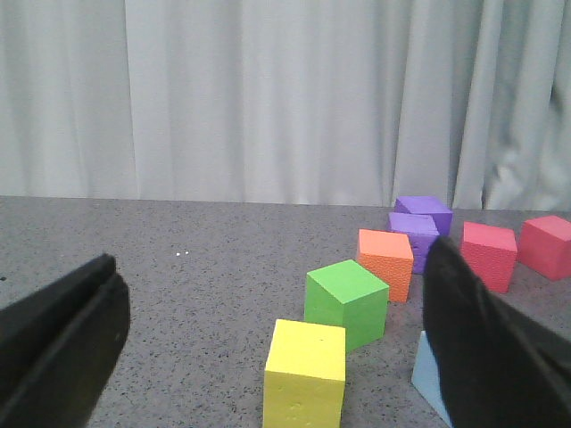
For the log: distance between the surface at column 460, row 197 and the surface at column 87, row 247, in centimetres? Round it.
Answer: 61 centimetres or so.
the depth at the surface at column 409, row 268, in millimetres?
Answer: The depth is 495 millimetres.
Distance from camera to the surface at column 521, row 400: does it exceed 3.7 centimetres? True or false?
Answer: True.
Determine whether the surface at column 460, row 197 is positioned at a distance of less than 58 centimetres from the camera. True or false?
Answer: False.
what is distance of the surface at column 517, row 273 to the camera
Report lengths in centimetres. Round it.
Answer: It's about 59 centimetres away.
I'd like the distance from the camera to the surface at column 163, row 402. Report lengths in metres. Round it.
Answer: It's about 0.37 metres away.
